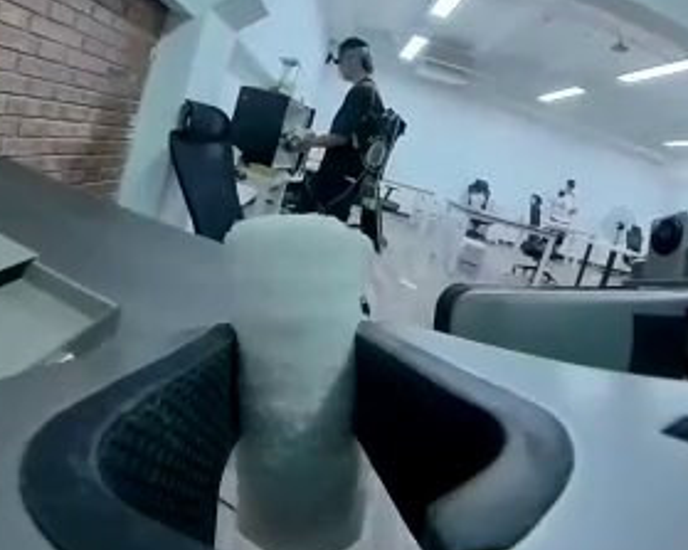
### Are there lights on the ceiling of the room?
Yes, there are several lights on the ceiling.

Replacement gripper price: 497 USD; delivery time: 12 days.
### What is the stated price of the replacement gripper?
497 USD

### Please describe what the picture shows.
A gripper holds a pale, rounded cylindrical object in a bright white room, while a person in dark clothing stands working in the background.

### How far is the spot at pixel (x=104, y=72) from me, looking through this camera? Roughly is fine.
Around 1.0m.

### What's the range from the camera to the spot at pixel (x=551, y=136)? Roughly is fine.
Somewhere near 4.8m.

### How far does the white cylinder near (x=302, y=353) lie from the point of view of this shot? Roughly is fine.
I'd say 0.1m.

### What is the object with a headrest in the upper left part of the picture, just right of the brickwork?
A black office chair

